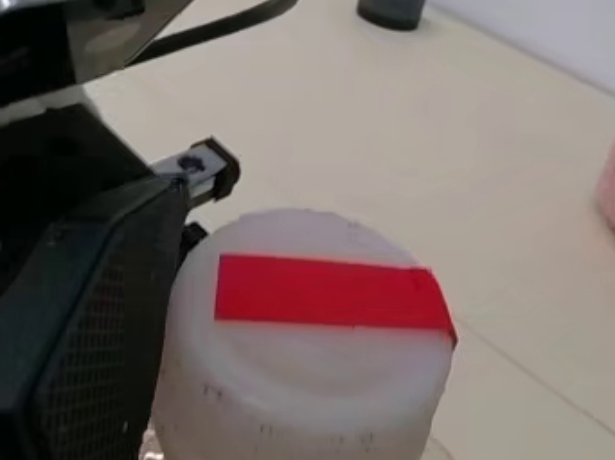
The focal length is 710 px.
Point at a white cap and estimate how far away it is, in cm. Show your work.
Position in the image: (295, 424)
Opposite edges: (164, 353), (441, 394)
Apparent size = sqrt((441 - 164)**2 + (394 - 353)**2) = 280 px
Physical size ~ 3.7 cm
Depth = focal length * physical size / apparent size = 710 * 3.7 / 280 = 9.4 cm
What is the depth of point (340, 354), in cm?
9.3
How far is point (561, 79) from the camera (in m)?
0.623
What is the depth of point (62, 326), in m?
0.063
